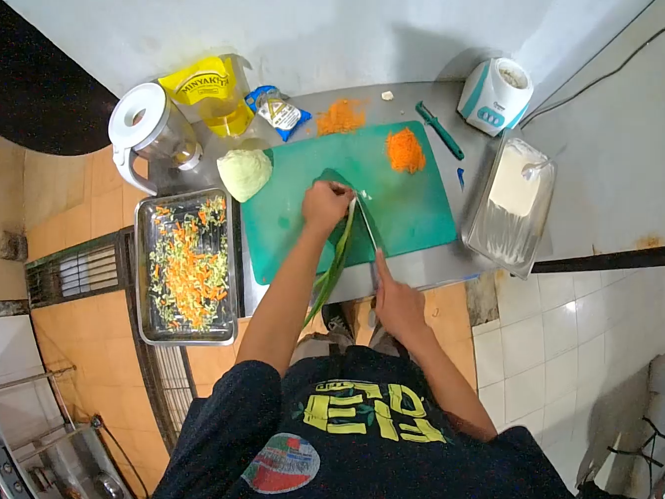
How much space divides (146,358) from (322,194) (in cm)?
144.6

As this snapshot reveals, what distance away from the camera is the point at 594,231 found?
0.725m

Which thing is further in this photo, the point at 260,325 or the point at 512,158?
the point at 512,158

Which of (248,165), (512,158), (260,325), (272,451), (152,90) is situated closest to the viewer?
(272,451)

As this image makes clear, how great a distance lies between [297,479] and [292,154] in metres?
0.612

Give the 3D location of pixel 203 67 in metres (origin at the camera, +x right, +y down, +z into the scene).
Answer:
(-0.229, -0.328, 0.437)

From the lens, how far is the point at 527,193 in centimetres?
63.8

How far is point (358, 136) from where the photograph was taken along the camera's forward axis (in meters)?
0.655

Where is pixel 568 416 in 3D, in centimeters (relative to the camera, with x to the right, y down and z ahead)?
(164.7, 113.2, 138.3)

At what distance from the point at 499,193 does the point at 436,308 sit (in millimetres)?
890

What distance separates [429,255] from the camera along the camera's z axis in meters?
1.873

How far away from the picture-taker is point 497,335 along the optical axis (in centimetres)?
137.4

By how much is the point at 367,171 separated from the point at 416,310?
31.5 centimetres

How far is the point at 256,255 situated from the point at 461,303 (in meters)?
1.115

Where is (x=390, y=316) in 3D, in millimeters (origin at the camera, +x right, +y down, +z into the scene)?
(103, 118, 528)

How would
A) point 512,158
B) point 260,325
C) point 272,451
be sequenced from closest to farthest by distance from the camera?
point 272,451 < point 260,325 < point 512,158

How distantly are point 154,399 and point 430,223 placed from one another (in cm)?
165.5

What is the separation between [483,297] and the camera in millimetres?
1351

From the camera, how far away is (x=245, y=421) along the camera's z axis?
26.5 centimetres

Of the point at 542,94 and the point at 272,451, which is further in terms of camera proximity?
the point at 542,94

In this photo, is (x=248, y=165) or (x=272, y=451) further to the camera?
(x=248, y=165)

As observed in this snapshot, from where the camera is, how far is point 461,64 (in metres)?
0.601

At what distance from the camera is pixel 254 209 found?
659mm
